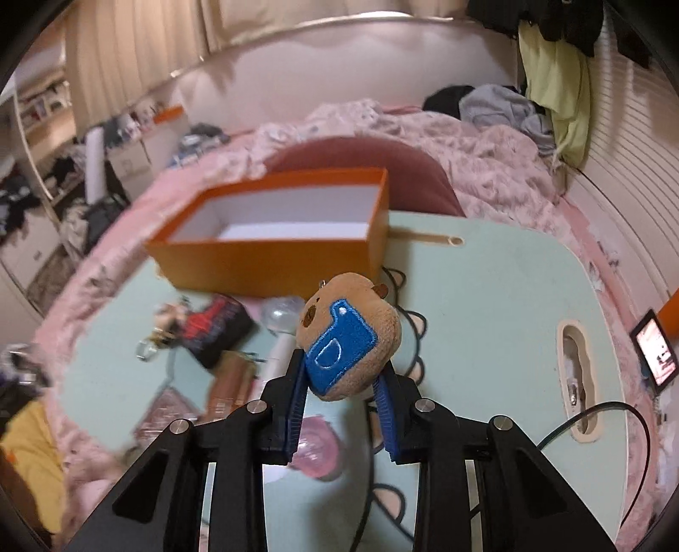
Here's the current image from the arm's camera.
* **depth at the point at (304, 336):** 4 in
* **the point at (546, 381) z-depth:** 5 in
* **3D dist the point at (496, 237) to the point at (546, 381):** 7 in
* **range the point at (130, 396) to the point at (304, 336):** 9 in
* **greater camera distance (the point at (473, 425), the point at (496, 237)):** the point at (496, 237)
